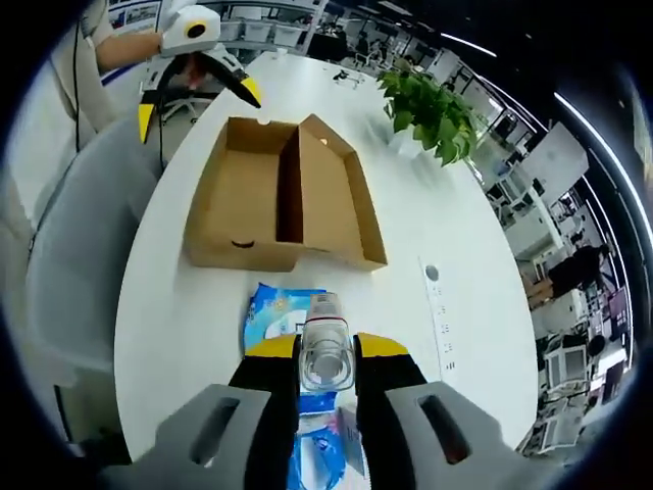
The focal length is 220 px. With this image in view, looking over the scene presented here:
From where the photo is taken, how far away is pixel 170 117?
57.52 inches

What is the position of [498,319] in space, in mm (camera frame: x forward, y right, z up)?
(441, 490, -223)

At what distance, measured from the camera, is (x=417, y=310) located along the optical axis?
14.70 inches

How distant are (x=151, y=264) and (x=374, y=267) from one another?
1.228ft

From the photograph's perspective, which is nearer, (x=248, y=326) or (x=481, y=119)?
(x=248, y=326)

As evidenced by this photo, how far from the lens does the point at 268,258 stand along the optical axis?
282 mm

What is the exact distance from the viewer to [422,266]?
0.434m

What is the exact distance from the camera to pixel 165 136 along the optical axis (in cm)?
133.7

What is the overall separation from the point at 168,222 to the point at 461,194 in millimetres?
894

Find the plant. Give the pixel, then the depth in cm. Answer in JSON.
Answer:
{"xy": [434, 112], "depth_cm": 47.4}

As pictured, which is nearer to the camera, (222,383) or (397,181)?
(222,383)

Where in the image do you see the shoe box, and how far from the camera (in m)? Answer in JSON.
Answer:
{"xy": [281, 194], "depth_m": 0.406}

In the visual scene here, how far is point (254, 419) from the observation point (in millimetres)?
43

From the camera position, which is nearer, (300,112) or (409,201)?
(409,201)

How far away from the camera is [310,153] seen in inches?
15.04

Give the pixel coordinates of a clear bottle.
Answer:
(327, 347)

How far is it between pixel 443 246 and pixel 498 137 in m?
5.597

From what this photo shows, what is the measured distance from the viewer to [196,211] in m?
0.260

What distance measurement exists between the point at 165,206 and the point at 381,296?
429mm

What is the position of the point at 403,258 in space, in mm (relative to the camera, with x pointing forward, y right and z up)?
(427, 158, -36)
